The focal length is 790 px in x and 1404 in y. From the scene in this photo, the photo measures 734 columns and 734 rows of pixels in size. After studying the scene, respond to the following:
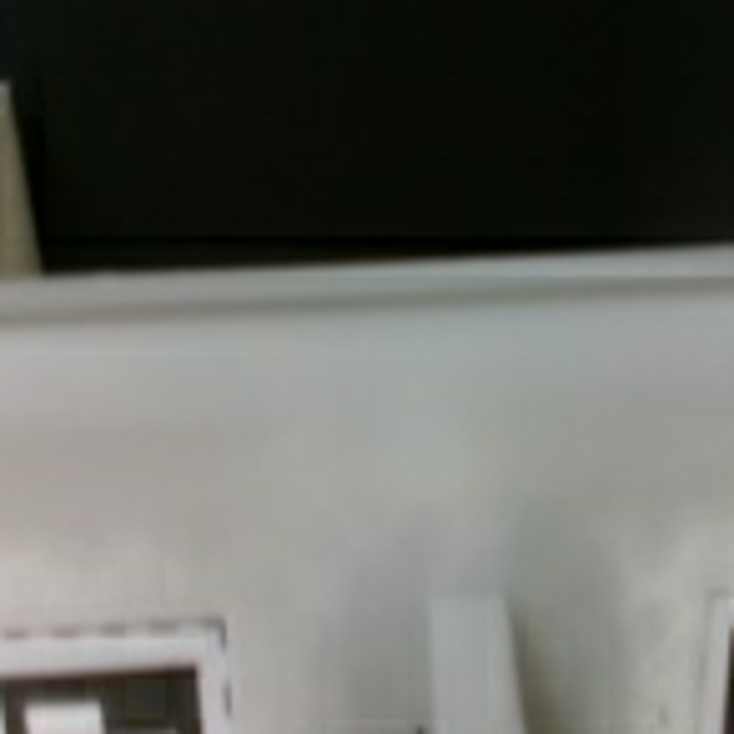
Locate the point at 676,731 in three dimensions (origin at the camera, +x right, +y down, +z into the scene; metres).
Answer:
(0.044, 0.029, 0.111)

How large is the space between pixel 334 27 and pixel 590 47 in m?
0.04

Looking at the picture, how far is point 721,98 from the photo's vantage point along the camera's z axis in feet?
0.45

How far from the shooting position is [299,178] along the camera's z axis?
139mm

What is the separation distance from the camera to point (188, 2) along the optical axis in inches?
5.24

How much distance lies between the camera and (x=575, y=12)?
135mm

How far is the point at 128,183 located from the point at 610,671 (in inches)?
3.55

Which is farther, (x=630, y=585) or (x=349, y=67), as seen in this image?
(x=349, y=67)

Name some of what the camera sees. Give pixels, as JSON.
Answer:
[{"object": "white panel", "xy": [399, 439]}]

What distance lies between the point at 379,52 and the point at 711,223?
6.3 centimetres

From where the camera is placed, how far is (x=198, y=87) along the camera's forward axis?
136 mm

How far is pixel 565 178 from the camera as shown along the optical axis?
0.14 m

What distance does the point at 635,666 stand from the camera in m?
0.11

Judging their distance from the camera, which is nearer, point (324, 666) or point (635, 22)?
point (324, 666)

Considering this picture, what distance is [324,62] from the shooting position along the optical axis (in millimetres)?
135

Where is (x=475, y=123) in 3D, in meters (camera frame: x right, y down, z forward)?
(0.019, -0.024, 0.138)

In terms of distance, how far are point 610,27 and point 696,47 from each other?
1.6 centimetres
